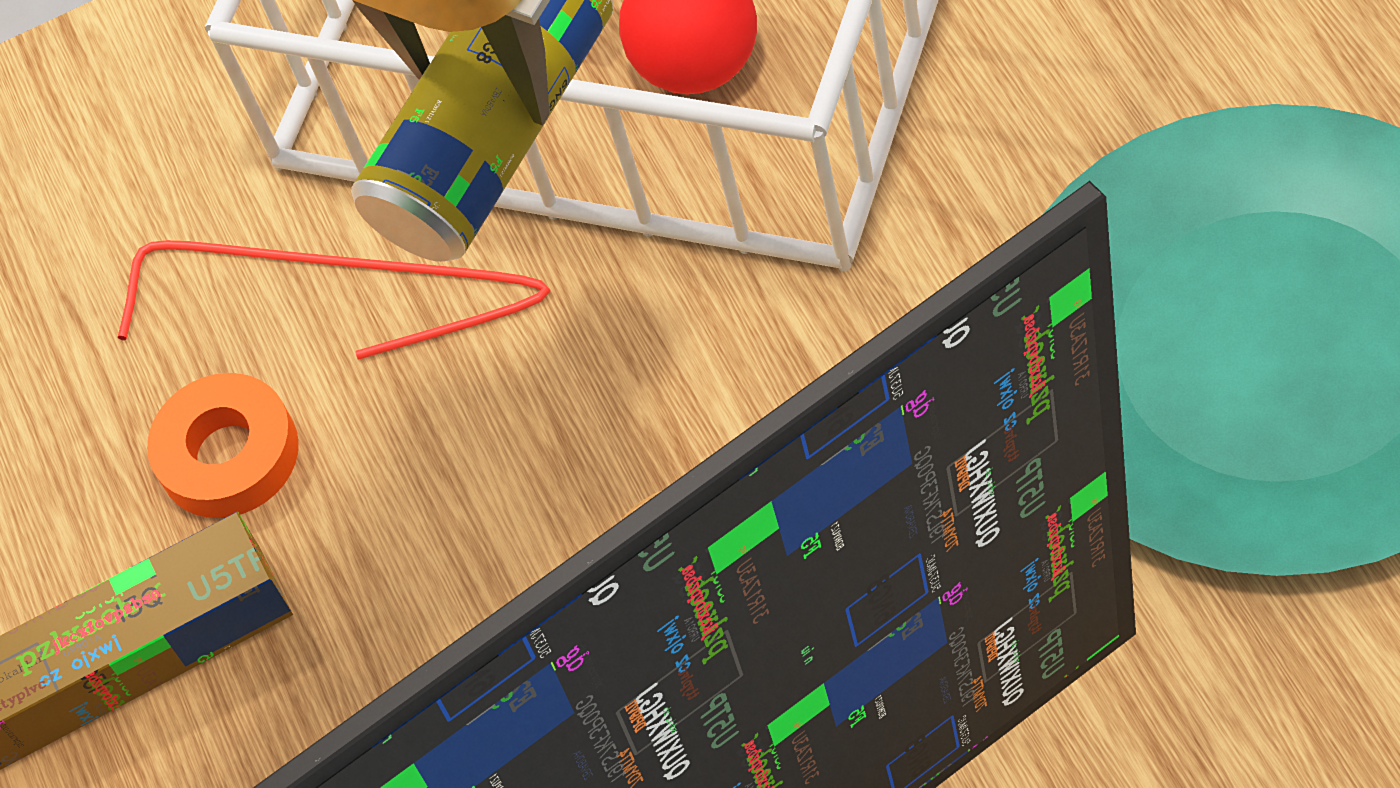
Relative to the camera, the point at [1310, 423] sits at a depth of 4.5 feet.
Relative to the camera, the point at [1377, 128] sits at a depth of 4.7 feet.
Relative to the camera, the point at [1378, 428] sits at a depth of 4.5 feet.
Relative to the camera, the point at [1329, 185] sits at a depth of 4.7 feet.
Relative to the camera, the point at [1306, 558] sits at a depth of 4.3 feet.
